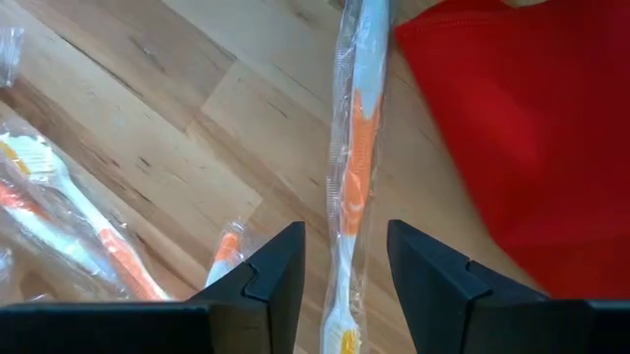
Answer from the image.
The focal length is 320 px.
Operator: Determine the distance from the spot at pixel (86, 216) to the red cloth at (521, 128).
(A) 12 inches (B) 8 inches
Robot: (B)
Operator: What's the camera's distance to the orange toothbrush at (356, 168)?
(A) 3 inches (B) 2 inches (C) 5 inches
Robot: (C)
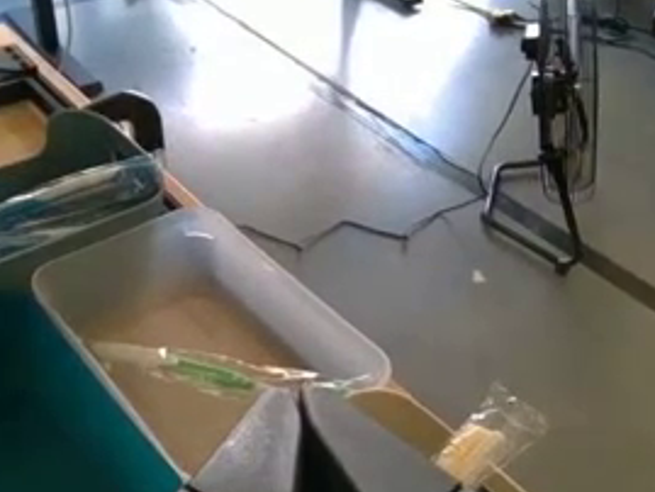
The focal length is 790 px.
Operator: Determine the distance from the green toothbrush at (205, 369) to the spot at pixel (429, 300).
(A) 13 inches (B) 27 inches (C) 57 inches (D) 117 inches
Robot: (C)
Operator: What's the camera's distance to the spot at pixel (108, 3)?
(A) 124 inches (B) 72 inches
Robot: (A)
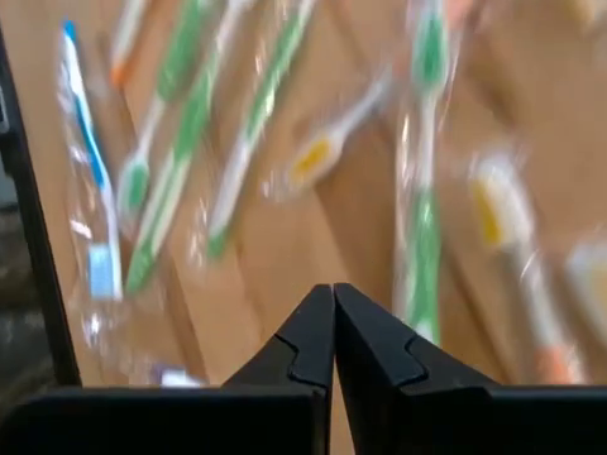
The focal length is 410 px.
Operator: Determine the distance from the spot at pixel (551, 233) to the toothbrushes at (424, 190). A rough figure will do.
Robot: 2 inches
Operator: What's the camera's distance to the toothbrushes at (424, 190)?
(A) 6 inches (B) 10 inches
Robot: (A)
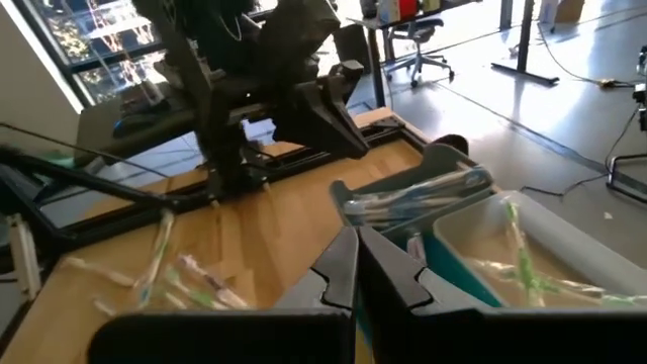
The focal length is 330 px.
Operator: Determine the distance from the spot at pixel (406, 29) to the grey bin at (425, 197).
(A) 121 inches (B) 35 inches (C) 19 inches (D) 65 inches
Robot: (A)
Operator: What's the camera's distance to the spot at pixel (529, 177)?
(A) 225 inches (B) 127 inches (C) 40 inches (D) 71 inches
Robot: (D)
